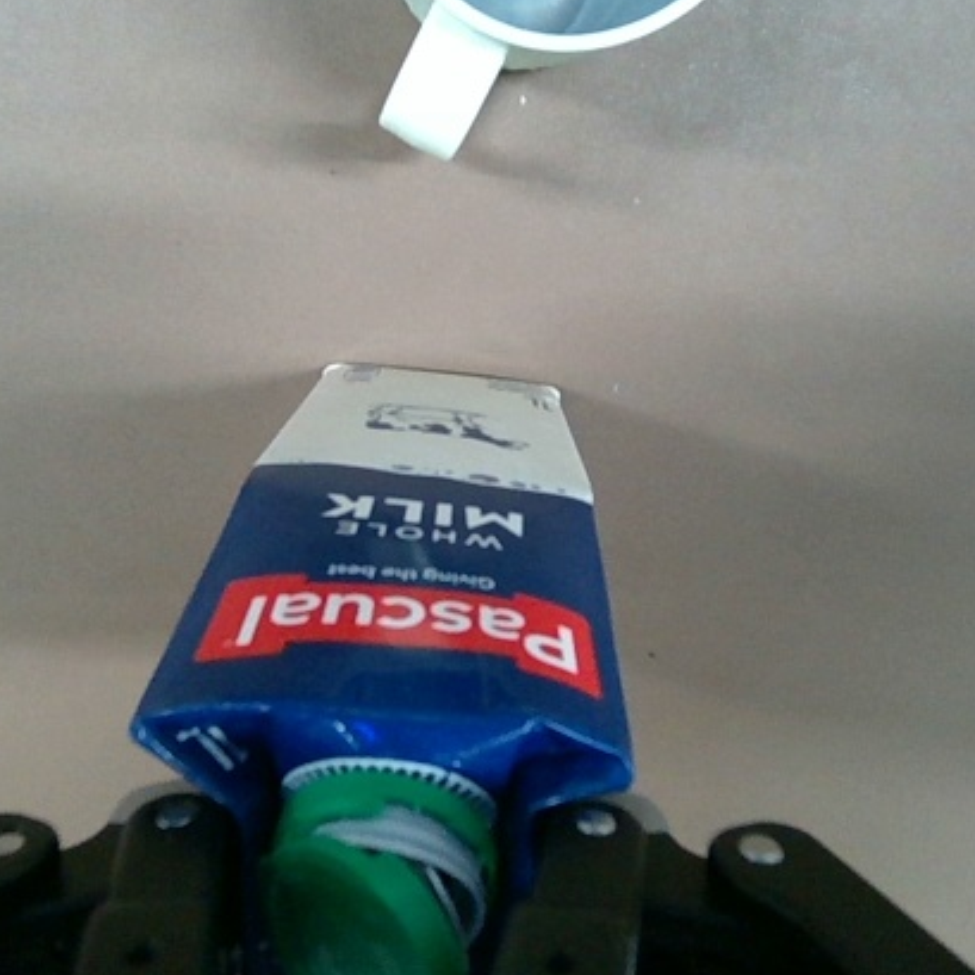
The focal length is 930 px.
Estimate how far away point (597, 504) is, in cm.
30.6
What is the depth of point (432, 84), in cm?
18.8
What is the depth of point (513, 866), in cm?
11.3
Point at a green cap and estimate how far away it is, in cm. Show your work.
Pixel: (380, 866)
Opposite edges: (263, 877), (492, 877)
Size in the image = 492 - 263 = 229 px
Actual size ≈ 2.7 cm
Distance from the camera = focal length · actual size / size in the image = 930 · 2.7 / 229 = 11.0 cm
